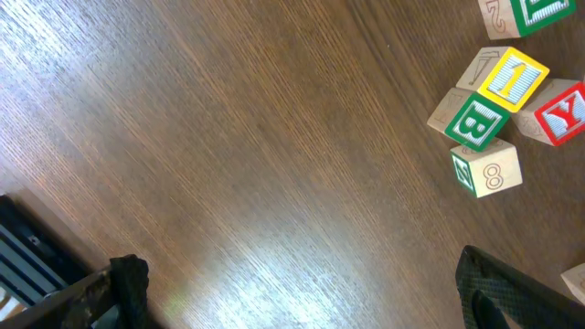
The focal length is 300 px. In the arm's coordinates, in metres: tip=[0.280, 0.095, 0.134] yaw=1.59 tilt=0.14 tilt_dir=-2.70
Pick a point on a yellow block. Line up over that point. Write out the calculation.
Yellow block: at (518, 73)
Going straight down, the gripper lands at: (302, 149)
Offset right in the image ≈ 0.129 m
Offset up in the image ≈ 0.061 m
Image right, in the arm's axes = (cos(yaw), sin(yaw)) = (cos(1.59), sin(1.59)) = (-0.019, 1.000)
Image up, in the arm's axes = (-sin(yaw), cos(yaw)) = (-1.000, -0.019)
Move = offset right × image right + offset up × image up = 0.129 × (-0.019, 1.000) + 0.061 × (-1.000, -0.019) = (-0.063, 0.128) m
Goal = tip + move = (0.280, 0.095) + (-0.063, 0.128) = (0.217, 0.223) m
Distance to move = √((-0.063)² + 0.128²) = 0.143 m
Lined up before the move (within 0.02 m)? 0.143 ≥ 0.02, so no
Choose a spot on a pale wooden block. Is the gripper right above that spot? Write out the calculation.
Pale wooden block: at (488, 172)
Going straight down, the gripper lands at: (302, 149)
Offset right in the image ≈ 0.126 m
Offset up in the image ≈ -0.003 m
Image right, in the arm's axes = (cos(yaw), sin(yaw)) = (cos(1.59), sin(1.59)) = (-0.019, 1.000)
Image up, in the arm's axes = (-sin(yaw), cos(yaw)) = (-1.000, -0.019)
Move = offset right × image right + offset up × image up = 0.126 × (-0.019, 1.000) + (-0.003) × (-1.000, -0.019) = (0.001, 0.126) m
Goal = tip + move = (0.280, 0.095) + (0.001, 0.126) = (0.281, 0.221) m
Distance to move = √(0.001² + 0.126²) = 0.126 m
Lined up (within 0.02 m)? 0.126 ≥ 0.02, so no
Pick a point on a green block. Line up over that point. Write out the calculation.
Green block: at (480, 119)
Going straight down, the gripper lands at: (302, 149)
Offset right in the image ≈ 0.113 m
Offset up in the image ≈ 0.032 m
Image right, in the arm's axes = (cos(yaw), sin(yaw)) = (cos(1.59), sin(1.59)) = (-0.019, 1.000)
Image up, in the arm's axes = (-sin(yaw), cos(yaw)) = (-1.000, -0.019)
Move = offset right × image right + offset up × image up = 0.113 × (-0.019, 1.000) + 0.032 × (-1.000, -0.019) = (-0.034, 0.112) m
Goal = tip + move = (0.280, 0.095) + (-0.034, 0.112) = (0.246, 0.207) m
Distance to move = √((-0.034)² + 0.112²) = 0.117 m
Lined up before the move (within 0.02 m)? 0.117 ≥ 0.02, so no
